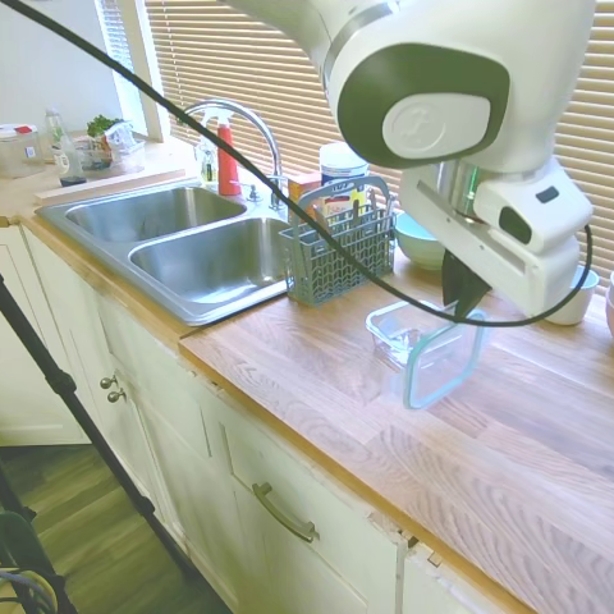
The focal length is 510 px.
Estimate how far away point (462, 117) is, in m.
0.317
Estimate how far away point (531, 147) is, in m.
0.367
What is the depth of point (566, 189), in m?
0.395
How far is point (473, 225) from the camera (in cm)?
45.4
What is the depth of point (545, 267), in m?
0.392
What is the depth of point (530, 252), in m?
0.395
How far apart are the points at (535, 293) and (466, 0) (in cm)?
22.3
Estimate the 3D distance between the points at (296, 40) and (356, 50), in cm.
11.0
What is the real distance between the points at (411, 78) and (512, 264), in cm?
19.1
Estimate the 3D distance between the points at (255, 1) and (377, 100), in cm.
13.4
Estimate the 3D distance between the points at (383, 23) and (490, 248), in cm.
20.8
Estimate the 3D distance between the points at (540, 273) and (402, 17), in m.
0.208
